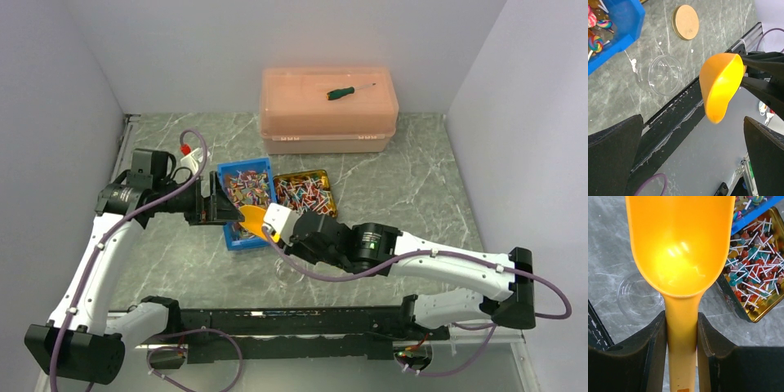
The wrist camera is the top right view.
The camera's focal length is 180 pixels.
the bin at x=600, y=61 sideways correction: left by 5.7 inches
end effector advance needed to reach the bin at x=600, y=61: 5.1 inches
